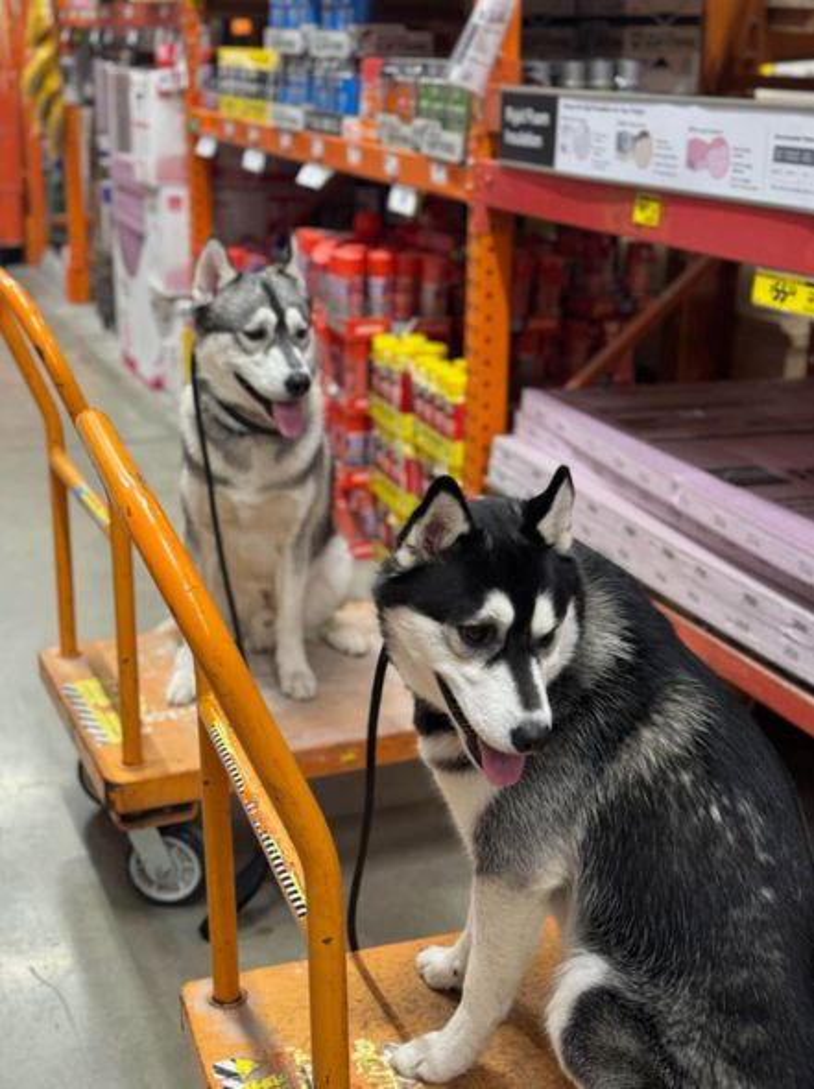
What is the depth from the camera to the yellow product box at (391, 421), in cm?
409.4
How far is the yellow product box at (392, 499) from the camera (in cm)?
415.2
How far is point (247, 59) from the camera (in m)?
4.584
